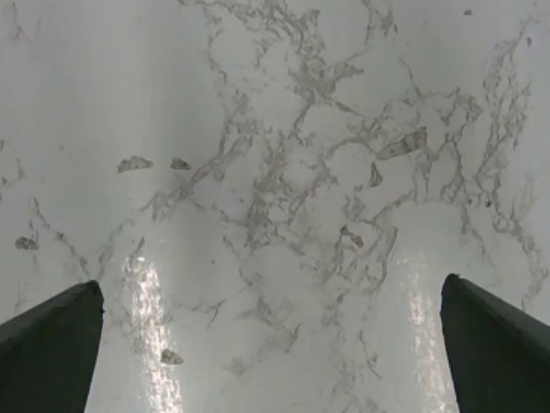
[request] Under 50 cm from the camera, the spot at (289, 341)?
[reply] Yep.
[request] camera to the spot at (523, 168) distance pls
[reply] 28.5 cm.
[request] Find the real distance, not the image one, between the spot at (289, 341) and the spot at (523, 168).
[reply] 14.0 cm.
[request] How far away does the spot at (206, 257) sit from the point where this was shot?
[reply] 27.7 cm.
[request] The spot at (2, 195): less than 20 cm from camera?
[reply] Nope.
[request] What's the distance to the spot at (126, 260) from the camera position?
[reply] 27.5 cm.
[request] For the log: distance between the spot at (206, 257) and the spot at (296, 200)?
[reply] 5.0 cm.
